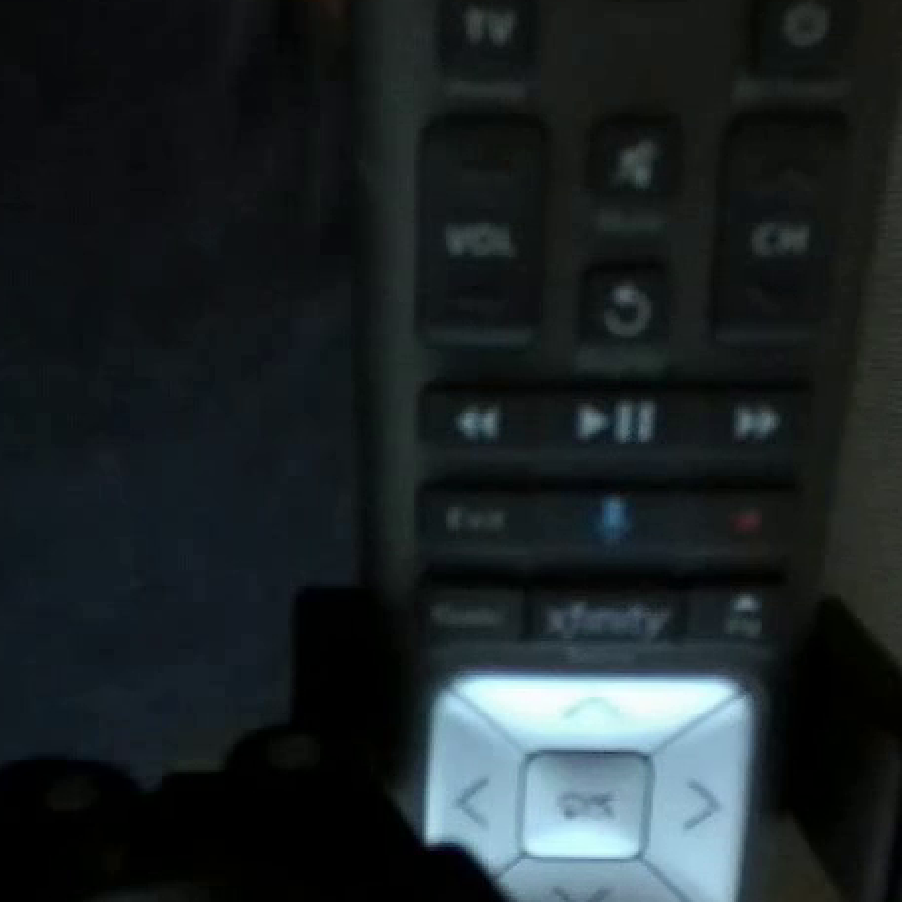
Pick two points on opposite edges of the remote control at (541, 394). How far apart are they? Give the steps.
Actual size: about 4.4 cm
Opposite edges: (362, 394), (843, 394)
Size in the image = 843 - 362 = 481 px
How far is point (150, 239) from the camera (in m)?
0.238
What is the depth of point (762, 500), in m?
0.135
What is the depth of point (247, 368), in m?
0.264
